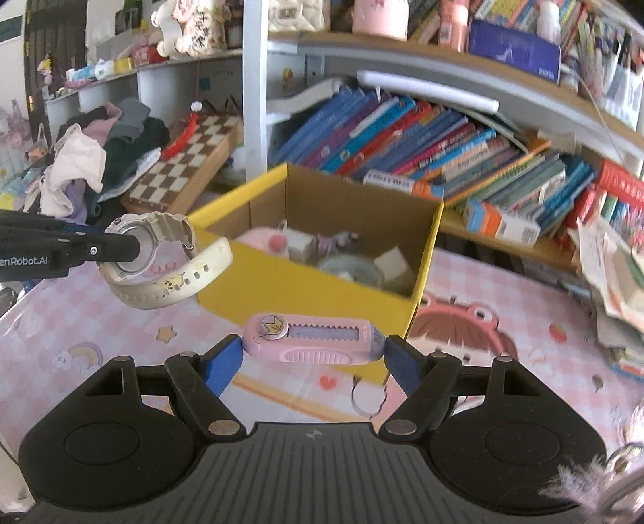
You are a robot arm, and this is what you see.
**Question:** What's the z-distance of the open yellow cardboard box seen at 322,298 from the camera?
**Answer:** 24.4 centimetres.

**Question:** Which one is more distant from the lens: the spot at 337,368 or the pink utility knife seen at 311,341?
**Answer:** The spot at 337,368.

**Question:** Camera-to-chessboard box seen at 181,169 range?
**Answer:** 50.3 centimetres.

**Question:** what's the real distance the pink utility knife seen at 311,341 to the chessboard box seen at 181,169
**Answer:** 49.1 centimetres.

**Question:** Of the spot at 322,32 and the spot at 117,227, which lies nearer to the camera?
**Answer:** The spot at 117,227.

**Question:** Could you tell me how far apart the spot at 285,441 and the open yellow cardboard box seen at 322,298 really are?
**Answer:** 19.2 centimetres.

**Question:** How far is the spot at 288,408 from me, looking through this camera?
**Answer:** 25.9 centimetres.

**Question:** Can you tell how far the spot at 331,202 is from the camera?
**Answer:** 43.2 centimetres.

